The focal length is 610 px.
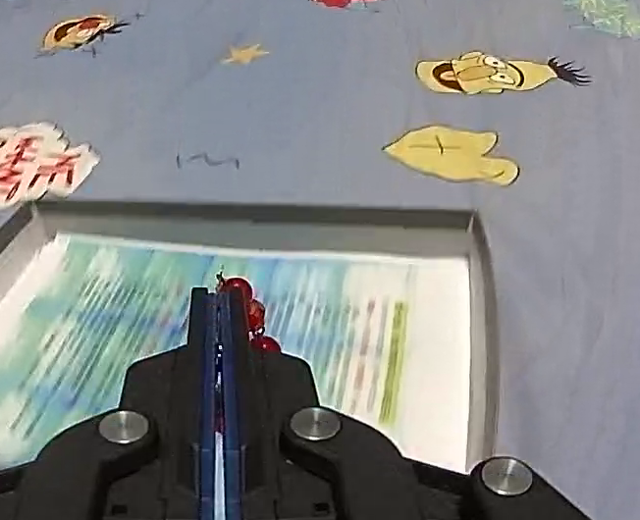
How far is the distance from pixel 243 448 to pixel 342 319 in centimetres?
24.3

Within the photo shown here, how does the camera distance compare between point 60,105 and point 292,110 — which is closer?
point 292,110

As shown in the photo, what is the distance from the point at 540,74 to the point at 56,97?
47.2cm

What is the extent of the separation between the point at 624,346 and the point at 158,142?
0.378 meters

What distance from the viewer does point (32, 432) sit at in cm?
27.7

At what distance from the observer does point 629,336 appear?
11.53 inches

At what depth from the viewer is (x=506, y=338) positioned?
0.994ft

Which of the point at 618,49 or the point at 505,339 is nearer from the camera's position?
the point at 505,339

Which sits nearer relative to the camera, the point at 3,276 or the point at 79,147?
the point at 3,276

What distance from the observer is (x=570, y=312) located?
0.309 metres

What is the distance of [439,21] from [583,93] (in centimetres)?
20.5

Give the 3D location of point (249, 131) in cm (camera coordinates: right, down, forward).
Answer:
(-5.6, -10.2, 47.5)

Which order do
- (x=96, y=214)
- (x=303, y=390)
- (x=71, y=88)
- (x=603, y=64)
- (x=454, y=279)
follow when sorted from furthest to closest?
(x=71, y=88), (x=603, y=64), (x=96, y=214), (x=454, y=279), (x=303, y=390)

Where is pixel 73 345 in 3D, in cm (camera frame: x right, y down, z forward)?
(-13.8, 5.2, 32.2)

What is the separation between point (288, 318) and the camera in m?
0.329

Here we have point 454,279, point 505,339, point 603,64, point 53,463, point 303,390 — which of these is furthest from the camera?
point 603,64

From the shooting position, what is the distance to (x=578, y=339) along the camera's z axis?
29.5cm

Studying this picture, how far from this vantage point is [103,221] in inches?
14.81

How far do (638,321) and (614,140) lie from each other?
182 mm

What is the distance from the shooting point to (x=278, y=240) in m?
0.360

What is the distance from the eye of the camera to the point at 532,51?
0.542 meters

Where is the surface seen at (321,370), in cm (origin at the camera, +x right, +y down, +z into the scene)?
(0.2, 5.6, 30.2)

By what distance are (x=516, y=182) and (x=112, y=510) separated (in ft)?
1.222
